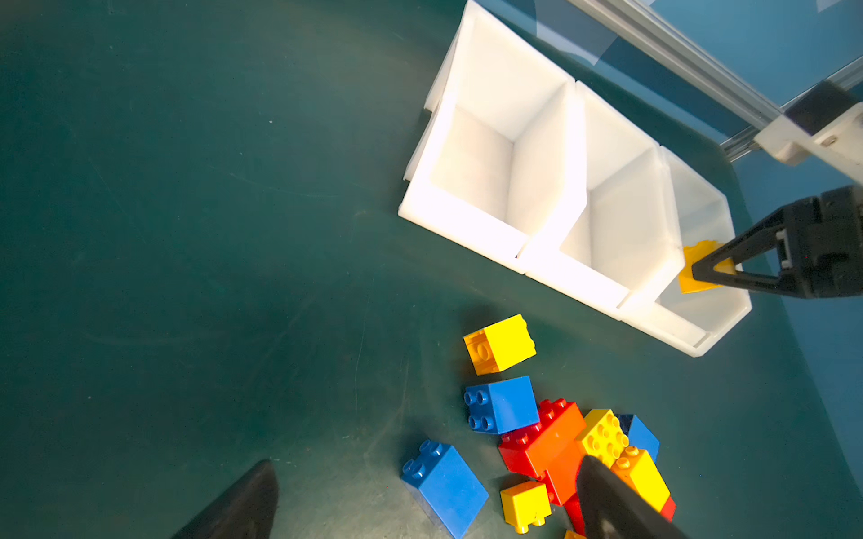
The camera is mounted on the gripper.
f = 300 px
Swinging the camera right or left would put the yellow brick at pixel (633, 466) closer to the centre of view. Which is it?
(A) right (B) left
(A)

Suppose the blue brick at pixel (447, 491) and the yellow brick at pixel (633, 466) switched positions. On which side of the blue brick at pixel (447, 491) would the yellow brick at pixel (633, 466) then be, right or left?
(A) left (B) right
(A)

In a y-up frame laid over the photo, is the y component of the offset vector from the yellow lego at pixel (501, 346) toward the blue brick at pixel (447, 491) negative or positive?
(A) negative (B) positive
(A)

